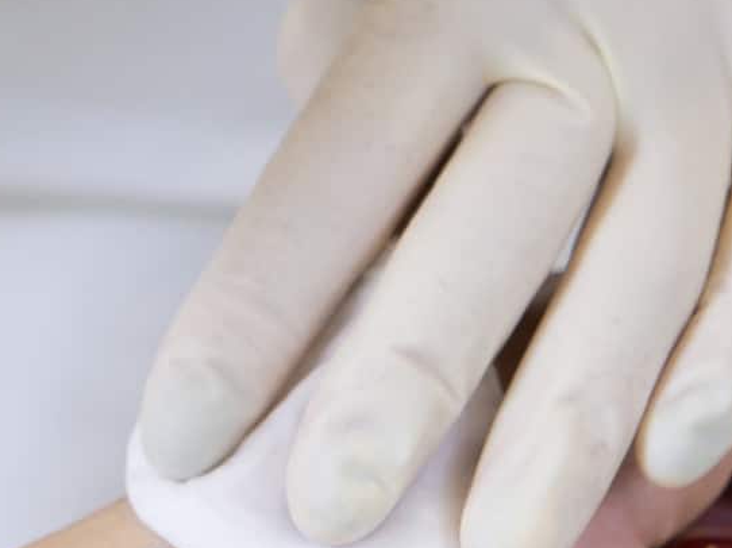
3D distance between the point at (255, 304) and the white cotton pad @ (265, 525) = 1.6 inches
3D distance between the point at (569, 158) and the point at (214, 186) = 5.7 inches
the white cotton pad @ (265, 525) camera range = 16.6 inches
the point at (214, 186) depth estimate = 23.0 inches
the point at (255, 304) camera distance = 17.2 inches
the point at (269, 448) camera depth = 16.9 inches
the point at (569, 158) distance from lens = 17.7 inches
